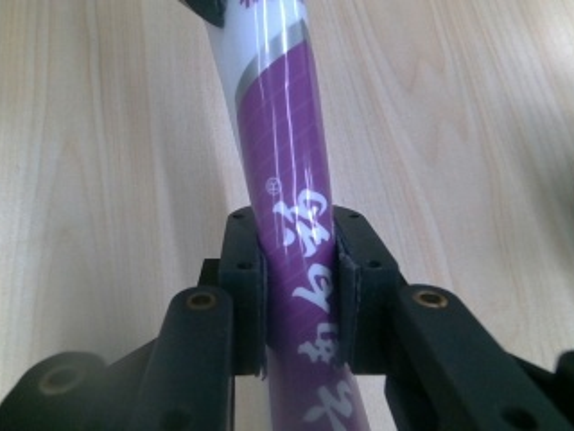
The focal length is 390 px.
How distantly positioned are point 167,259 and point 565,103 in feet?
0.715

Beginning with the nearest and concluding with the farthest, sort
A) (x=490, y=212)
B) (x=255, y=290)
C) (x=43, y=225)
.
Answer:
1. (x=255, y=290)
2. (x=43, y=225)
3. (x=490, y=212)

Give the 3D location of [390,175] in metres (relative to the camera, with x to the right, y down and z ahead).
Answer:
(0.048, -0.019, 0.186)

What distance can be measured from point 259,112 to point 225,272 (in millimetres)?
31

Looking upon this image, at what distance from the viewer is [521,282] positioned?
0.590 ft

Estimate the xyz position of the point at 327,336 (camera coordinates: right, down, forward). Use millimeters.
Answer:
(8, 25, 82)

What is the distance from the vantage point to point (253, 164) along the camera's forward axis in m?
0.078

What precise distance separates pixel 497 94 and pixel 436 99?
3.5 cm

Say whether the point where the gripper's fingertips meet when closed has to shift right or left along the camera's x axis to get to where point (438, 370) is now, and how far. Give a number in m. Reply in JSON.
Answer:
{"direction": "right", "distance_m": 0.020}

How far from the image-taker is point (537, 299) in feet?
0.587

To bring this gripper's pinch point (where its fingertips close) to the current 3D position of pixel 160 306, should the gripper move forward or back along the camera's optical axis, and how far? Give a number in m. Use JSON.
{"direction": "forward", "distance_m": 0.039}

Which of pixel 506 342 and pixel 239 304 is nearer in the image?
pixel 239 304

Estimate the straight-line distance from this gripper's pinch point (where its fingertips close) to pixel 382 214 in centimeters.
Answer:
7.9

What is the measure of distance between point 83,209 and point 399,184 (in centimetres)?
14.0

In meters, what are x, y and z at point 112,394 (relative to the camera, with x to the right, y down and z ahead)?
(-0.025, 0.026, 0.054)

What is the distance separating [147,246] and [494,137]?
6.86 inches

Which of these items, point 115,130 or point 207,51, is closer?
point 115,130

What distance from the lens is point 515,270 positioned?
18.1 cm

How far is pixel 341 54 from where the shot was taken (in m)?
0.203

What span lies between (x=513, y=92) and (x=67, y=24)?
231 millimetres

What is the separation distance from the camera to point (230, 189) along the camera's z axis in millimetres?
171

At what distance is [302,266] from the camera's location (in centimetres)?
8.1

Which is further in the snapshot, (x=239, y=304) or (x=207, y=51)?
(x=207, y=51)

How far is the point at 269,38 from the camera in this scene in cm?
7.1

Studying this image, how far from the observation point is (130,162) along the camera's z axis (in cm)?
16.7

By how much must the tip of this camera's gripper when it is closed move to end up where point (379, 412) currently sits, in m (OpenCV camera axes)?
(0.034, 0.068, 0.038)

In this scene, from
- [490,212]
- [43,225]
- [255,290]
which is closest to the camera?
[255,290]
